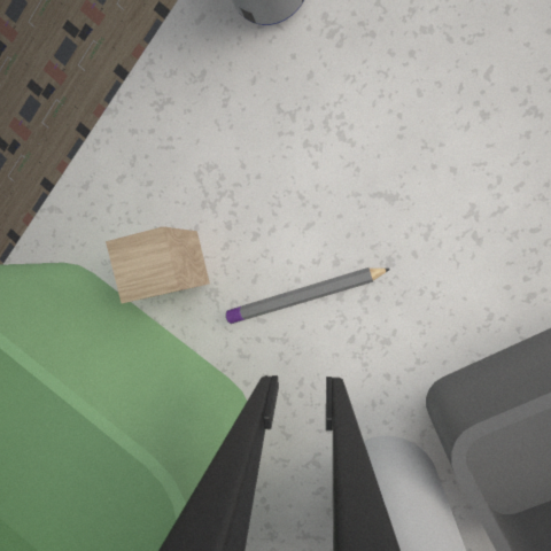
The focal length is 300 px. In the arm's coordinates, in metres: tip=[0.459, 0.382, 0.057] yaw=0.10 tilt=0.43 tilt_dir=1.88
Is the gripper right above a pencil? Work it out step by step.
Pencil: pixel (304, 294)
Spot straight below the gripper: (324, 329)
Error right in the image ~ -0.012 m
Error up in the image ~ 0.024 m
Image right, in the arm's axes = (cos(yaw), sin(yaw)) = (cos(0.10), sin(0.10)) = (0.995, 0.100)
Image up, in the arm's axes = (-sin(yaw), cos(yaw)) = (-0.100, 0.995)
Move = error right * image right + error up * image up = -0.012 * (0.995, 0.100) + 0.024 * (-0.100, 0.995) = (-0.014, 0.023) m
Target = tip + move = (0.459, 0.382) + (-0.014, 0.023) = (0.445, 0.405) m
Length of the move = sqrt((-0.014)**2 + 0.023**2) = 0.027 m
Lined up (within 0.02 m)? 0.027 >= 0.02, so no
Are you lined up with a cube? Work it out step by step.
Cube: pixel (156, 263)
Spot straight below the gripper: (324, 329)
Error right in the image ~ -0.094 m
Error up in the image ~ 0.045 m
Image right, in the arm's axes = (cos(yaw), sin(yaw)) = (cos(0.10), sin(0.10)) = (0.995, 0.100)
Image up, in the arm's axes = (-sin(yaw), cos(yaw)) = (-0.100, 0.995)
Move = error right * image right + error up * image up = -0.094 * (0.995, 0.100) + 0.045 * (-0.100, 0.995) = (-0.098, 0.035) m
Target = tip + move = (0.459, 0.382) + (-0.098, 0.035) = (0.361, 0.417) m
Length of the move = sqrt((-0.098)**2 + 0.035**2) = 0.104 m
Lined up (within 0.02 m)? 0.104 >= 0.02, so no
